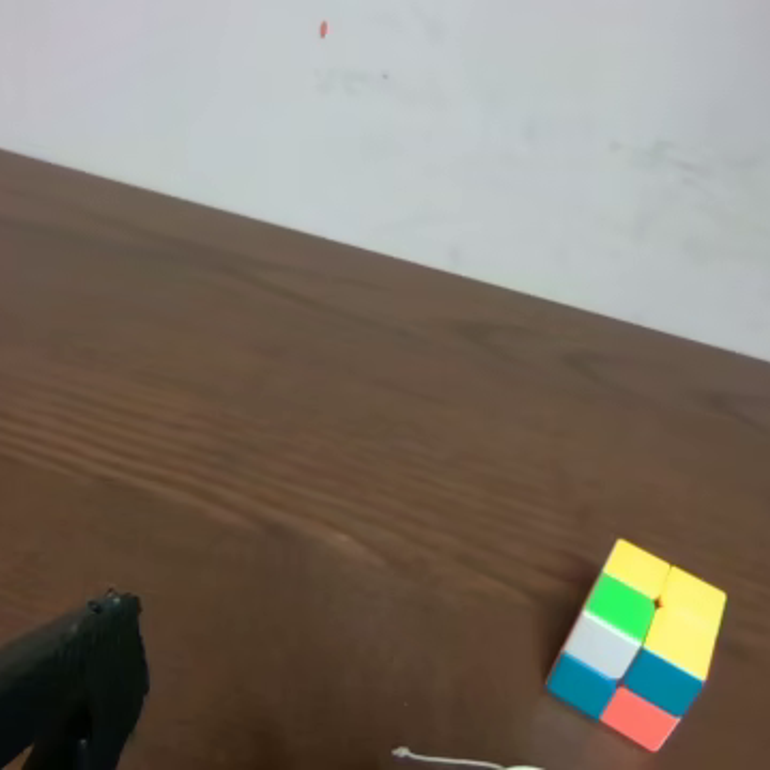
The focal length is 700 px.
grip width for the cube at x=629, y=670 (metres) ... 0.05
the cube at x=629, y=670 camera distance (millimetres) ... 260
